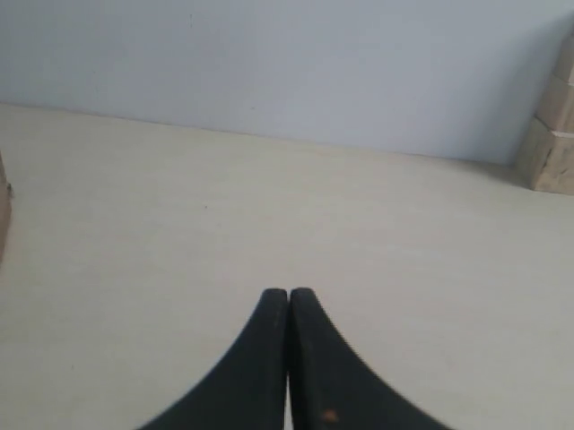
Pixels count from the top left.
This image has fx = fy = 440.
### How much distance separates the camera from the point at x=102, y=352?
32.9 cm

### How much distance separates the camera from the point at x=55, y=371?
31.2 cm

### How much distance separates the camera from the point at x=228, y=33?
62.1 cm

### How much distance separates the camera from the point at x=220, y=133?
68.5 cm

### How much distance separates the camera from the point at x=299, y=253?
44.7 cm

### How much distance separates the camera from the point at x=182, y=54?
64.1 cm

